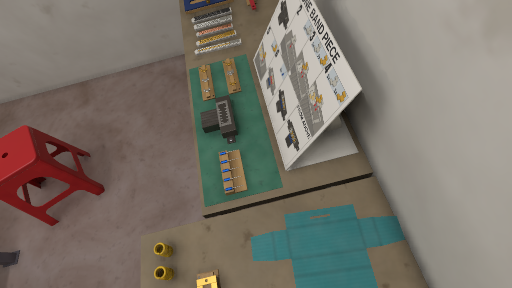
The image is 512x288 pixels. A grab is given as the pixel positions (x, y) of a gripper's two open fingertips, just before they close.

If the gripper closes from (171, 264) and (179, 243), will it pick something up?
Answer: No

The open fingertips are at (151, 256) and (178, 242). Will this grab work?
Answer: Yes

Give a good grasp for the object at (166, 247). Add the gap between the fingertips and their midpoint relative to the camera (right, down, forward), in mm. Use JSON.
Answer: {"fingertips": [[161, 261], [169, 240]], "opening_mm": 47, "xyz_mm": [-210, 247, 632]}

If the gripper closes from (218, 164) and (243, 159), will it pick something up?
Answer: Yes

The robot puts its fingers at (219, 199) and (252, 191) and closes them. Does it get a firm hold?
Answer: No

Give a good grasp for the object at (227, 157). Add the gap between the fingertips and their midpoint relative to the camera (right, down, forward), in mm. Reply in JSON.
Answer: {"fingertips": [[221, 177], [246, 170]], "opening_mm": 69, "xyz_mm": [-59, 80, 716]}

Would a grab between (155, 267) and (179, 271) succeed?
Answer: Yes

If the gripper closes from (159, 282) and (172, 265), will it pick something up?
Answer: Yes

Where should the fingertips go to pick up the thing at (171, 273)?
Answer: [[162, 285], [169, 262]]

